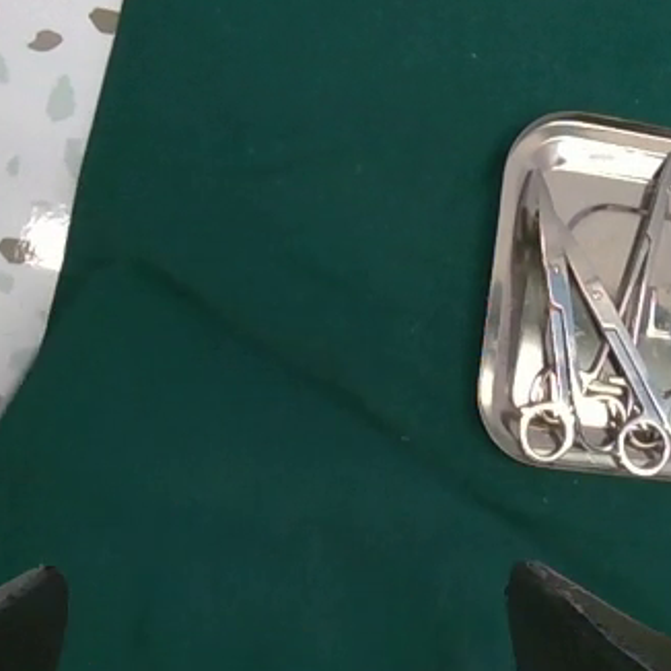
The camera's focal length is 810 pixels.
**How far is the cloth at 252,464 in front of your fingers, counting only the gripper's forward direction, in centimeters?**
Roughly 15.5cm ahead of the tips.

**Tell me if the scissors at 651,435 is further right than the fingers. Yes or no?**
yes

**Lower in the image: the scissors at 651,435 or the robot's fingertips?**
In the image, the robot's fingertips appear lower than the scissors at 651,435.

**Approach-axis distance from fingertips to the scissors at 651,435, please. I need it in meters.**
0.183m.

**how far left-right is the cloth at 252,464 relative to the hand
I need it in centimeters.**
It comes to 2.7cm to the left.

